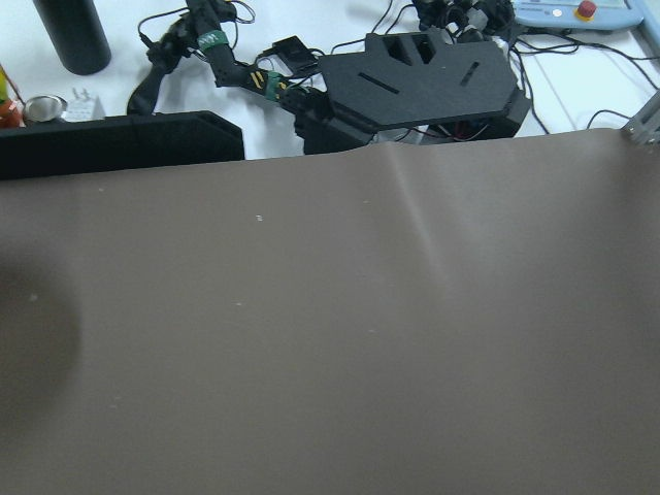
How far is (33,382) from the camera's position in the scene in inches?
15.60

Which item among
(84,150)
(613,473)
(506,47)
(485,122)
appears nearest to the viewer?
(613,473)

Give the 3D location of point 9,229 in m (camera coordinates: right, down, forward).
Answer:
(-0.307, -0.020, 0.458)

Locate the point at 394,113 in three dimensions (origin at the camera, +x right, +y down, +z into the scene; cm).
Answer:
(7.3, -15.7, 55.1)

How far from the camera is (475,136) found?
63.4 cm

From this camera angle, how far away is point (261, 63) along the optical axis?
2.428 feet

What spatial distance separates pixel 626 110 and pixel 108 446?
852 millimetres

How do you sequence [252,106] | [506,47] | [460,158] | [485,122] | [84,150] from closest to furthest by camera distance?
1. [84,150]
2. [460,158]
3. [485,122]
4. [252,106]
5. [506,47]

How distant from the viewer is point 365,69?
1.900ft

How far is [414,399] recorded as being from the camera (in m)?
0.421

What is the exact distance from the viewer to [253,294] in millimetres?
452

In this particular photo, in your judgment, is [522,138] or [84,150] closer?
[84,150]

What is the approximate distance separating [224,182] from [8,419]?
28.3 cm

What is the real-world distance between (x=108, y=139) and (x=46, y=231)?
0.108 m

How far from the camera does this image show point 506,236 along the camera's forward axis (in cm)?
51.3

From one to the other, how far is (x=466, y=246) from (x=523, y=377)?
140mm

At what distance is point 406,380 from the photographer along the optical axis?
0.429 m

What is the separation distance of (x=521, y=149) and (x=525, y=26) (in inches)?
14.63

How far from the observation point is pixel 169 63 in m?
0.670

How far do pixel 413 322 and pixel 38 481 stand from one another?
1.091 ft

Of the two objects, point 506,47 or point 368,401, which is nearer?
point 368,401

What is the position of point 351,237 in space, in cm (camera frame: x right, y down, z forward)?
(2.1, -1.3, 49.3)

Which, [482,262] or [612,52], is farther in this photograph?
[612,52]
